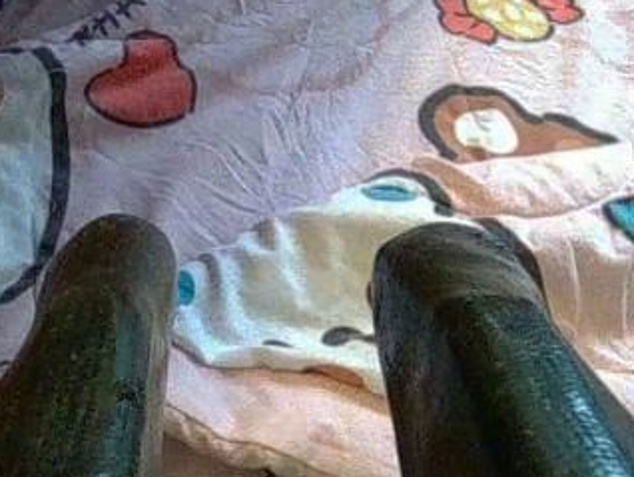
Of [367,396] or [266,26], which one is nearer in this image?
[367,396]

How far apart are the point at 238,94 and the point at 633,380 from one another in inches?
10.34

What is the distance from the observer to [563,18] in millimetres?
634

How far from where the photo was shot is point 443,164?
1.404 feet

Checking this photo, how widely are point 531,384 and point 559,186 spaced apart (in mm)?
385

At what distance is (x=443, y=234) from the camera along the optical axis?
102 mm

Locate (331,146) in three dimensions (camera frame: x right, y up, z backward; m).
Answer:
(0.007, 0.055, -0.488)

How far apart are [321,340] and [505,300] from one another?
0.295 m

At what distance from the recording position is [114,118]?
0.451 m

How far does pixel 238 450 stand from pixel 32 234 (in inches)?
6.74

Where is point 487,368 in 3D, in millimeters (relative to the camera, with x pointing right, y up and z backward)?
(14, -11, -71)

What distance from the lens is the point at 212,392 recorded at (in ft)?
1.072

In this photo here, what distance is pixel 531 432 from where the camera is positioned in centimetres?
6.4

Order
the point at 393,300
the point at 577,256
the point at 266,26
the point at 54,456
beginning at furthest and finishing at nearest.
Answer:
the point at 266,26
the point at 577,256
the point at 393,300
the point at 54,456

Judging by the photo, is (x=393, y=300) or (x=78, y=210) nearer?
(x=393, y=300)

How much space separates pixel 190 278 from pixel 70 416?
1.021ft

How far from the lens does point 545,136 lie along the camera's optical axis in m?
0.538

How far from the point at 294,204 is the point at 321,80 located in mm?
108

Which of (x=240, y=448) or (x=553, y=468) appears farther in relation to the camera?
(x=240, y=448)

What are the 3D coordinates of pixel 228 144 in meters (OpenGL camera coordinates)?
(-0.053, 0.054, -0.465)

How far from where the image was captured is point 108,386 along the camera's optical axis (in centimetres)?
6.5

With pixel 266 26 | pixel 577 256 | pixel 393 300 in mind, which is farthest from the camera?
pixel 266 26

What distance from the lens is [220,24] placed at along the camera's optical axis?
498 mm
